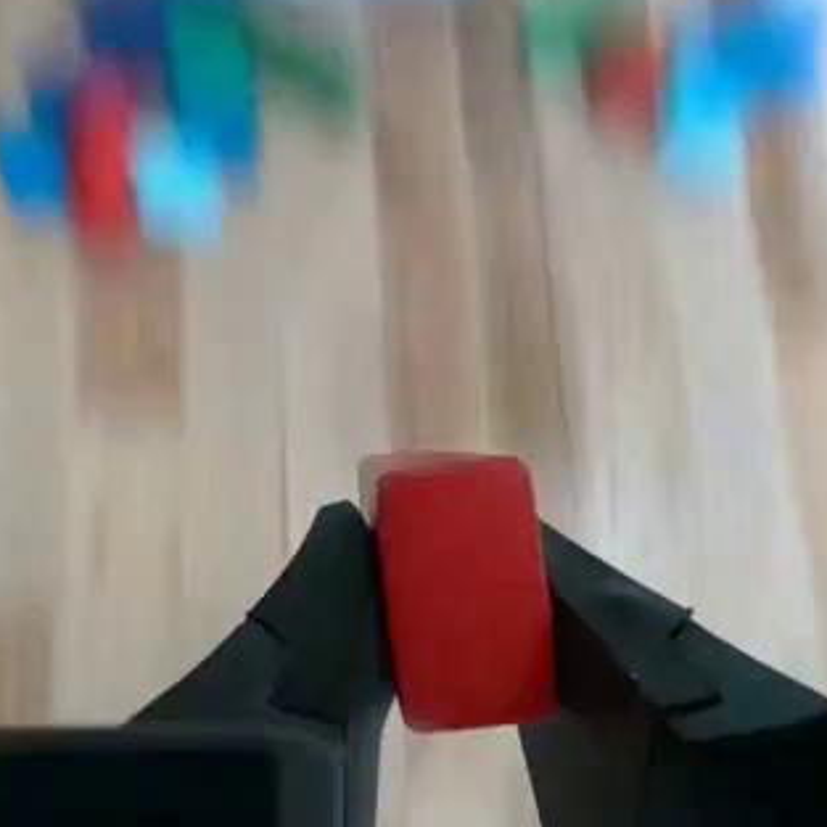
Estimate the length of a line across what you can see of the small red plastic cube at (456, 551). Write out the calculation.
Physical span ≈ 2.6 cm
Edge pixels: (440, 453), (486, 727)
Span in pixels = √((486 - 440)² + (727 - 453)²) = 278 px
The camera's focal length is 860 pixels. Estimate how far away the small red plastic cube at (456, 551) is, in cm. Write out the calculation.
Distance = focal length · physical span / span in pixels = 860 · 2.6 / 278 = 8.0 cm
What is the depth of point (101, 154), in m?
0.36
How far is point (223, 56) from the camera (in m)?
0.38
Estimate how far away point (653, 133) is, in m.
0.40
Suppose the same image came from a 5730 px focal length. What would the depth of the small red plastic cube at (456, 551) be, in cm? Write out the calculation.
Distance = focal length · physical span / span in pixels = 5730 · 2.6 / 278 = 53.6 cm
